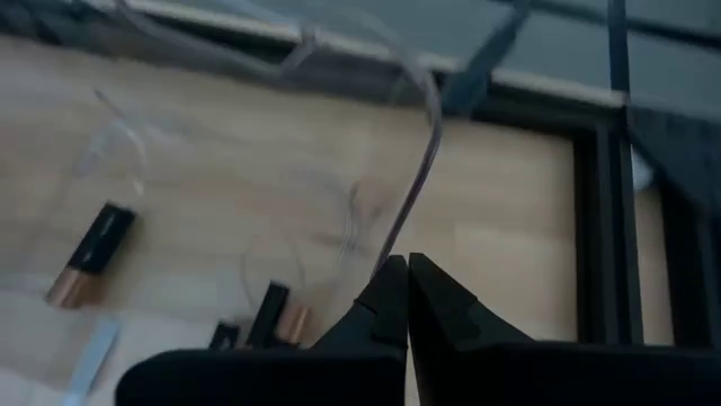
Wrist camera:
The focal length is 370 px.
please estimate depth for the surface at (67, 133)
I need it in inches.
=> 7.4 inches
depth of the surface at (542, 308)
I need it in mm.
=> 189 millimeters
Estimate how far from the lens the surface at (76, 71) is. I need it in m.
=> 0.198 meters
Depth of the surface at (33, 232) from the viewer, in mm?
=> 175 millimeters
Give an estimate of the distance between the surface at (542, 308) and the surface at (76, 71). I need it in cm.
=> 27.9 centimeters
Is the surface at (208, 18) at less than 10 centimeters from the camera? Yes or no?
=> no
